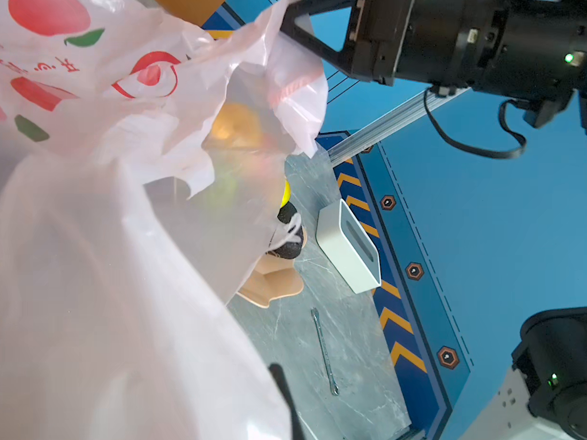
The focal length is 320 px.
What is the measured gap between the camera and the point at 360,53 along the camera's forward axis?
21.6 cm

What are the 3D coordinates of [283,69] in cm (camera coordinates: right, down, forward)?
(-0.9, -11.9, 26.4)

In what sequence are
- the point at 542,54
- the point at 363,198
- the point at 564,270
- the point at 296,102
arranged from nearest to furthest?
1. the point at 542,54
2. the point at 296,102
3. the point at 564,270
4. the point at 363,198

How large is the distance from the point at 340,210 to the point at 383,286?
0.305m

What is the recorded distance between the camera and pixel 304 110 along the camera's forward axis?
0.271 meters

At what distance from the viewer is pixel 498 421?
0.373 metres

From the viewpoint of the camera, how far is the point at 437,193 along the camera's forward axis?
0.902 m

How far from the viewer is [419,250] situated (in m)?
0.894

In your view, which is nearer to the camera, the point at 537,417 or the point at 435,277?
the point at 537,417

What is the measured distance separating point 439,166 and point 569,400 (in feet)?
2.286

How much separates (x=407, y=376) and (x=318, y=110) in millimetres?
757

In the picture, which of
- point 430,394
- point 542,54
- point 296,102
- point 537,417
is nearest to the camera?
point 542,54

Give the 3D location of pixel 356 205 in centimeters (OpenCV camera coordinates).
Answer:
(19.1, -4.7, 103.0)

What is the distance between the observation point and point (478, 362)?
30.47 inches

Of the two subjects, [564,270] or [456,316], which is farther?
[456,316]

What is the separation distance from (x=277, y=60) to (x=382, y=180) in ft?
2.593

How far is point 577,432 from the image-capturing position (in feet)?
1.022

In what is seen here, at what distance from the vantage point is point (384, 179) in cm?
99.7

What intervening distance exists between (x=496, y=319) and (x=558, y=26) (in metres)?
0.712

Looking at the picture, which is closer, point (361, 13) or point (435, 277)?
point (361, 13)

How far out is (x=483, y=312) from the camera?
788mm

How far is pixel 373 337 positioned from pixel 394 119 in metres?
0.596

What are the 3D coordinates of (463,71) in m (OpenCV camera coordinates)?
(0.115, -0.095, 0.224)
